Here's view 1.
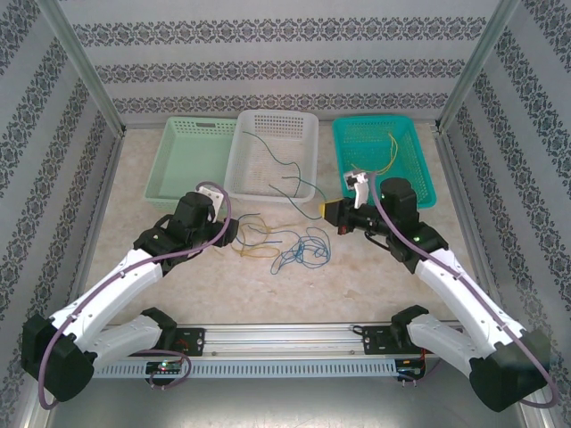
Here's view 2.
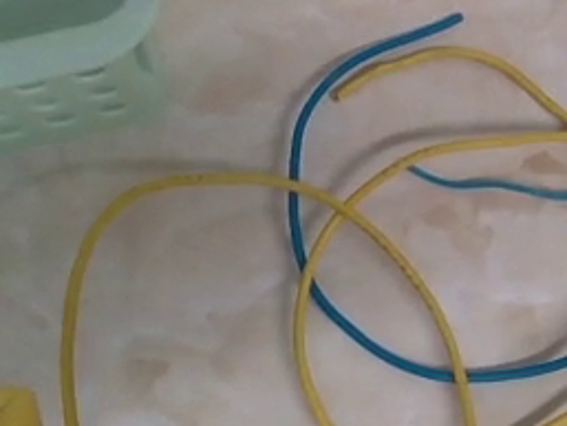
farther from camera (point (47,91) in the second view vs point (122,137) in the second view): point (122,137) in the second view
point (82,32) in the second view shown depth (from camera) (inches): 7.4
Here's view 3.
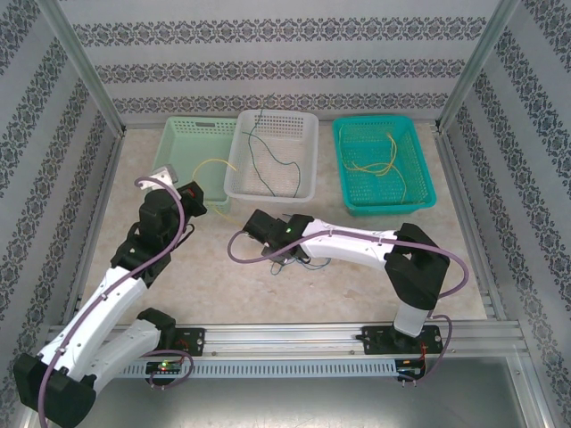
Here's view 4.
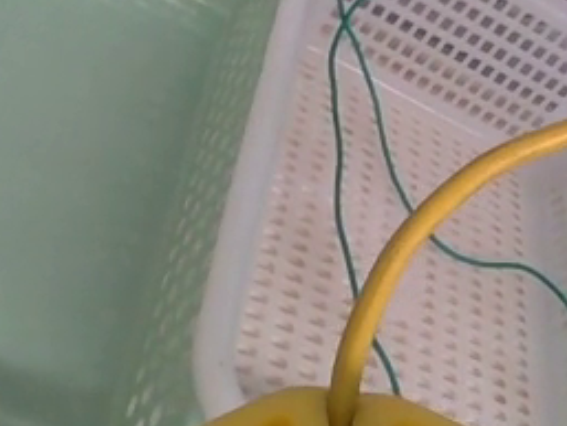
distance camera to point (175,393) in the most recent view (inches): 12.0
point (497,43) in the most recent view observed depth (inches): 20.8
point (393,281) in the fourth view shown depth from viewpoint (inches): 3.6
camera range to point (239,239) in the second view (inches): 10.3
